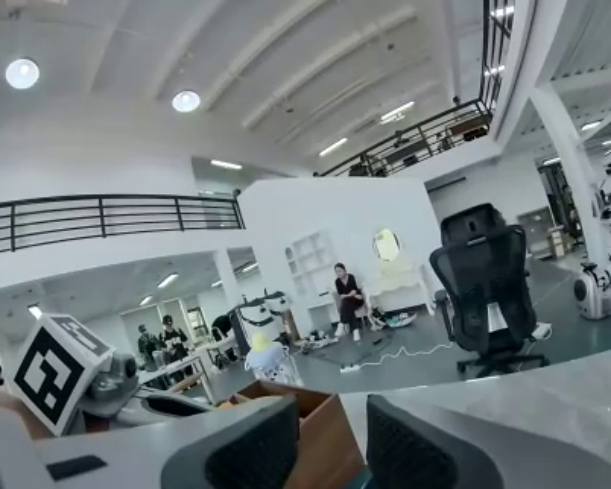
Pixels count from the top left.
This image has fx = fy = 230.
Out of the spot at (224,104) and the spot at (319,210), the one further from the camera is the spot at (224,104).
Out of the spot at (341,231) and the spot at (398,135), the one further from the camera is the spot at (398,135).
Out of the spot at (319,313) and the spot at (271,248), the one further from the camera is the spot at (271,248).
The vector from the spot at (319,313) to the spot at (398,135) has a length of four hundred fifty-five centimetres.
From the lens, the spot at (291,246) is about four hundred eighty-three centimetres away.
